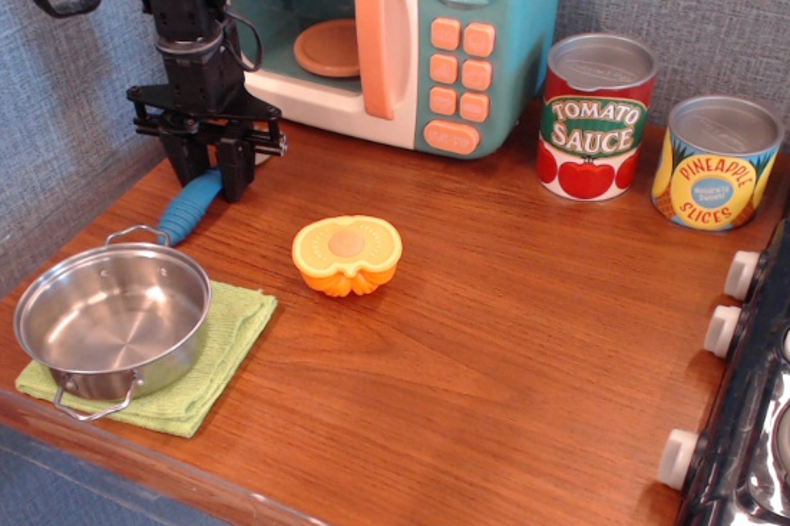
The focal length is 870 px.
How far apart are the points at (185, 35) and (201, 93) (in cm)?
3.7
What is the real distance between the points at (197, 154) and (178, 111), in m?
0.046
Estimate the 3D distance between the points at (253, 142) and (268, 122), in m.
0.022
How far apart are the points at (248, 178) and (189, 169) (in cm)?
3.9
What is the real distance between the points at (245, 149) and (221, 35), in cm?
7.2
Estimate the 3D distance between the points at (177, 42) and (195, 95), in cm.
3.4
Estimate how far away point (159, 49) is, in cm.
49.9
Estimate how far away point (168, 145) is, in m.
0.554
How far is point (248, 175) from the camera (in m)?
0.583
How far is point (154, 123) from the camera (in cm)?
55.7
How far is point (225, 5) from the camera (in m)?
0.503
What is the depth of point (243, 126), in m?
0.541
